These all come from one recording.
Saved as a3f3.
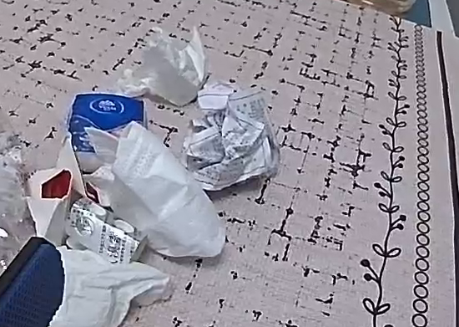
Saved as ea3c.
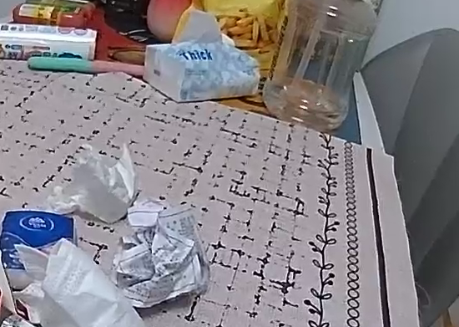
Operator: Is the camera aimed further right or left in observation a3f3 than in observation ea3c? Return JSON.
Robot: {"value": "left"}
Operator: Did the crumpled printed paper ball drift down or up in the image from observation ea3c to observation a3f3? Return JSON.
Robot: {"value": "up"}
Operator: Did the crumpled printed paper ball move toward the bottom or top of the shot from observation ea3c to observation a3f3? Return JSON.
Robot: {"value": "top"}
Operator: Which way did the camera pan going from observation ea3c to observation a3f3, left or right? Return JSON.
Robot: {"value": "left"}
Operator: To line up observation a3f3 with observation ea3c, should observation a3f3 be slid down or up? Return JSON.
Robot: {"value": "down"}
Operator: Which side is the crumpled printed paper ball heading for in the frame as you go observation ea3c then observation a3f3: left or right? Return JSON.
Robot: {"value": "right"}
